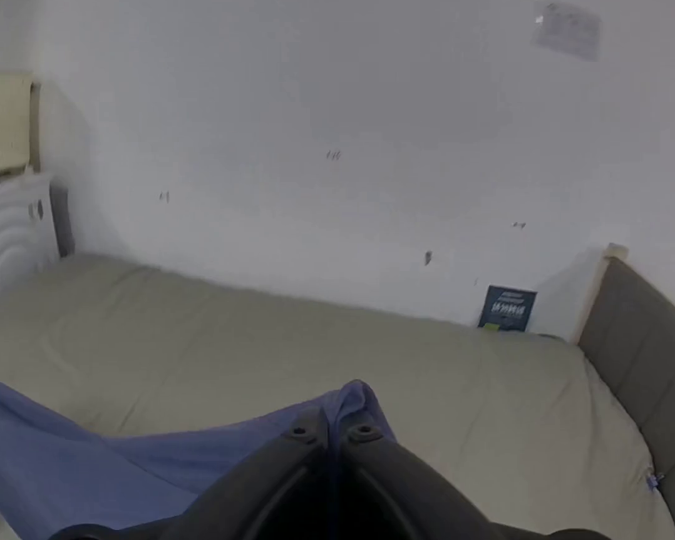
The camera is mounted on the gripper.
the spot at pixel column 381, row 124 z-depth: 101.2 cm
the spot at pixel column 258, row 115 z distance from camera: 106.7 cm
camera depth of the spot at pixel column 323, row 366: 88.4 cm
excess range of the spot at pixel column 228, row 249 relative to the spot at pixel column 247, row 79: 22.6 cm
closer to viewer the spot at pixel column 608, row 376 vs the spot at pixel column 578, row 221: the spot at pixel column 608, row 376
the spot at pixel column 247, row 79 → the spot at pixel column 578, row 221 length: 118.0 cm
Euclidean the spot at pixel column 608, row 376–the spot at pixel column 323, row 366: 79.8 cm
